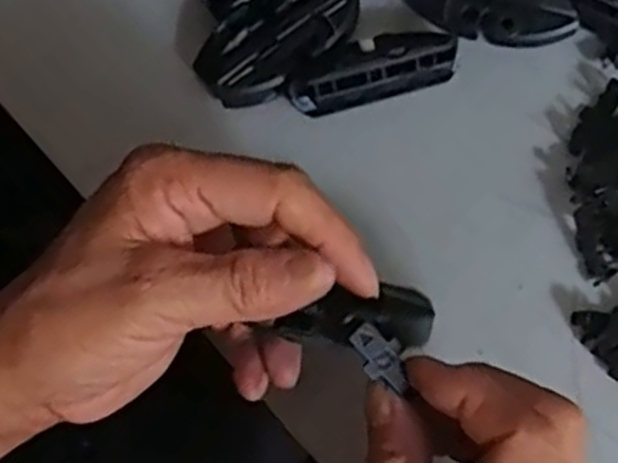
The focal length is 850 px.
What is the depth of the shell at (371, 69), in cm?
35.5
